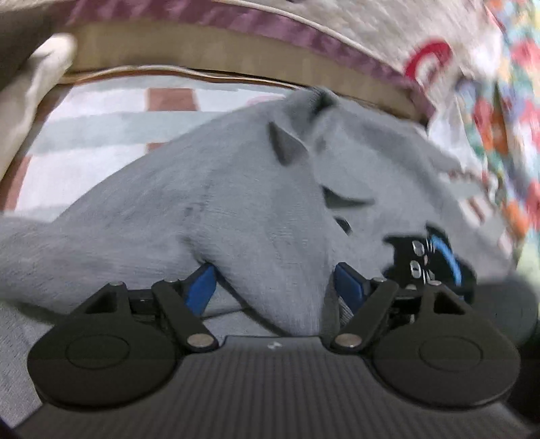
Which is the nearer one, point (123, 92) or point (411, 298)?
point (411, 298)

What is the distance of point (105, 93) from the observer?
0.264 m

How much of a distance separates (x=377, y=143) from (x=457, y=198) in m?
0.307

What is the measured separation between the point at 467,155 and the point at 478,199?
185 millimetres

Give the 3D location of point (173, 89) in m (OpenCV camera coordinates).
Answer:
(-0.143, -0.175, 0.317)

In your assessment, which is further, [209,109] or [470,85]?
[470,85]

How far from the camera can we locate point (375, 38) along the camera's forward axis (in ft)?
1.395

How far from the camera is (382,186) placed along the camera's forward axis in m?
0.309

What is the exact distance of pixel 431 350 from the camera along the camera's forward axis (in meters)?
0.048

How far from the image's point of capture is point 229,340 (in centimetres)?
6.1

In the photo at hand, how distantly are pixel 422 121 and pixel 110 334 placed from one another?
938 mm

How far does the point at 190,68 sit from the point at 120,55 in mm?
131

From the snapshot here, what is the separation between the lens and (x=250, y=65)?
0.416 metres

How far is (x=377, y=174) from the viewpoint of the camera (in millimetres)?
323

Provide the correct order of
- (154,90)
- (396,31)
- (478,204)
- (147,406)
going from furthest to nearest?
(478,204) > (396,31) > (154,90) > (147,406)

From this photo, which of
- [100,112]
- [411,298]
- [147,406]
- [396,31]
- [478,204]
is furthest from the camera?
[478,204]

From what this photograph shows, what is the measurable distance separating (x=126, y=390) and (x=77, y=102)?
350mm

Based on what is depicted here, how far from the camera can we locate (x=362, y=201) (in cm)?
26.1

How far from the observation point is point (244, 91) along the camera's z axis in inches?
15.15

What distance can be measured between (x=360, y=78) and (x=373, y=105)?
0.115 meters

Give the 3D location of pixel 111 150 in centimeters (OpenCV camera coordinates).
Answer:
(-16.6, -6.2, 21.7)

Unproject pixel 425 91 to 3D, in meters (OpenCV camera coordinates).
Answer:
(0.470, -0.360, 0.600)

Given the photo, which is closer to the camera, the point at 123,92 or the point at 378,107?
the point at 123,92
